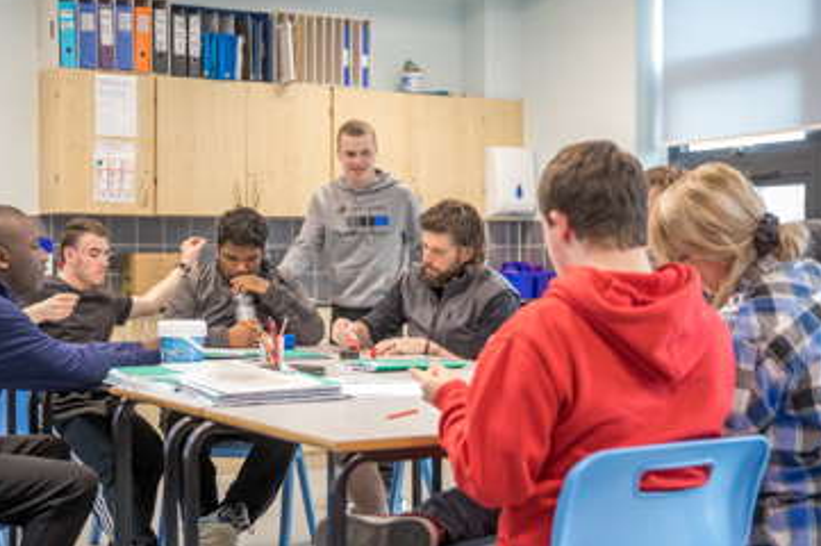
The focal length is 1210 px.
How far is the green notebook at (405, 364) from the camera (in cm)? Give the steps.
Endpoints: (347, 365), (465, 365)
Real size: about 31.3 cm
Size in pixels = 465 - 347 = 118 px
Distance = focal length * real size / size in pixels = 1210 * 31.3 / 118 = 321.0 cm
